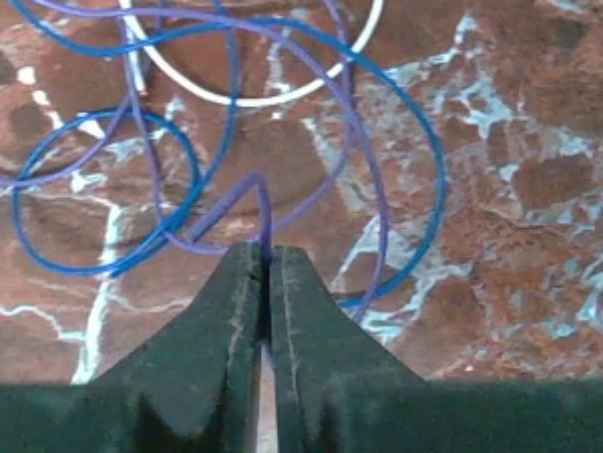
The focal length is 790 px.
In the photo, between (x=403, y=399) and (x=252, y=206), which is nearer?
(x=403, y=399)

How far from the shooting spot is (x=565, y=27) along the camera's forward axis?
8.16 inches

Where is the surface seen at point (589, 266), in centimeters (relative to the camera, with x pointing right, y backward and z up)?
(7.4, -20.6, -1.0)

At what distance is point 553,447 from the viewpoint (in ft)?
0.116

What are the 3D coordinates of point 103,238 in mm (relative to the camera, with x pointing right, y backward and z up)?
(-61, -244, -4)

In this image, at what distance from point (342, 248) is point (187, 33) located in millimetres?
80

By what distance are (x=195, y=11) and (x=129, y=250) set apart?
0.248ft

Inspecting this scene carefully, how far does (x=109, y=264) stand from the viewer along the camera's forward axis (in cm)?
24.3

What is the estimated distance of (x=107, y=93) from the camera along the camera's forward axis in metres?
0.243

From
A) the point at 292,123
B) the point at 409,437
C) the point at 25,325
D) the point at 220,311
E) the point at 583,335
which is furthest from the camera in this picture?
the point at 25,325

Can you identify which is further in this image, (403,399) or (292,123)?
(292,123)

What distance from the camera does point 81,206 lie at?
24.6cm

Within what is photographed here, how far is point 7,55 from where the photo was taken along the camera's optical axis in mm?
253

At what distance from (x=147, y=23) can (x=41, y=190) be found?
0.208 ft

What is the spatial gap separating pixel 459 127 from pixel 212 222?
0.076m

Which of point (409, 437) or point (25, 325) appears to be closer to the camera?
point (409, 437)

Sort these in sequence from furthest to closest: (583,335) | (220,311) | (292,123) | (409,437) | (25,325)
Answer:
(25,325), (292,123), (583,335), (220,311), (409,437)

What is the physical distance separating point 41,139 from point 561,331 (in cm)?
16.6

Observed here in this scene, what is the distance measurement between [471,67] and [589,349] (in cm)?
8.0

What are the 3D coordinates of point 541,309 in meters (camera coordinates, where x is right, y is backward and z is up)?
(0.062, -0.210, -0.021)

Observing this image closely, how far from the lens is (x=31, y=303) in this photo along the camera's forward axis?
0.251 meters

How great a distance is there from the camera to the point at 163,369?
0.086 meters

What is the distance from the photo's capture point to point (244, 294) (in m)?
0.113
